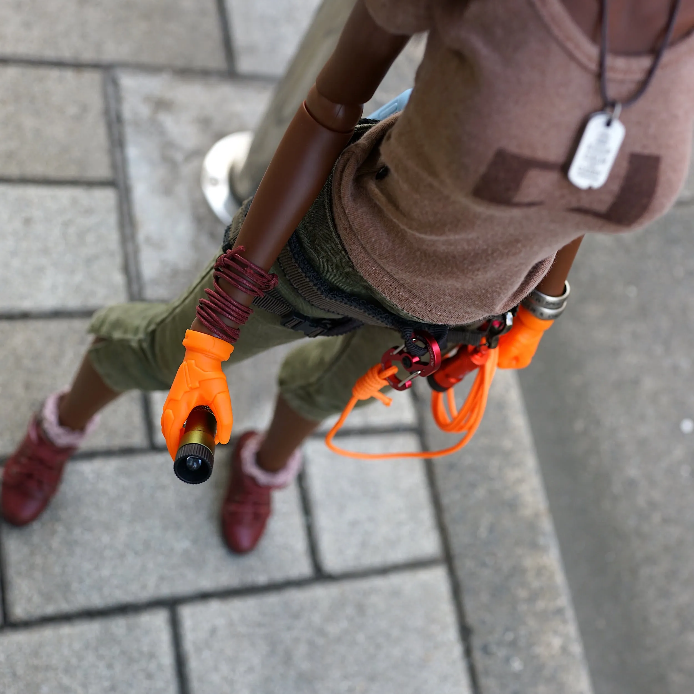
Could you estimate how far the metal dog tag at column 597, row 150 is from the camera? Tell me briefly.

8 in from the camera.

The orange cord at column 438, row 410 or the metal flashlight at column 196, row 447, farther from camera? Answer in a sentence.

The orange cord is the farther one.

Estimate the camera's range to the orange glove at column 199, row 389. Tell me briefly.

About 9 in from the camera.

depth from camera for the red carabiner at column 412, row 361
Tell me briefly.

About 10 in.

